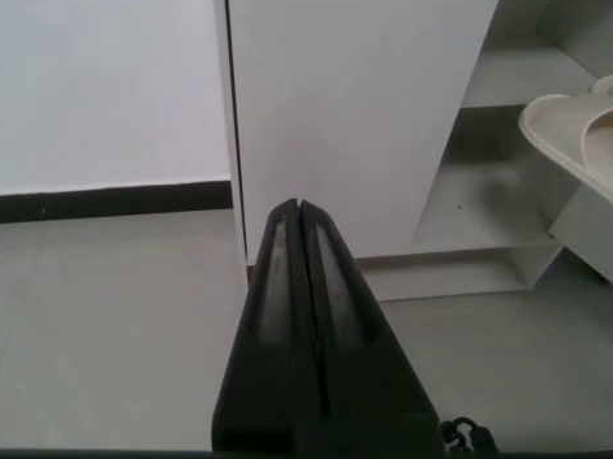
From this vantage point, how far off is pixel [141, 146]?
24.5 inches
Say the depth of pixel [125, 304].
23.8 inches
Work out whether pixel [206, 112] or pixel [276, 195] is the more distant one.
Pixel [206, 112]
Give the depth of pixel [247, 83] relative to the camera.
13.8 inches
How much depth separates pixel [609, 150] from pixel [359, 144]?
2.6 inches
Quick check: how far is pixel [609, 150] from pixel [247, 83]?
11.5 inches
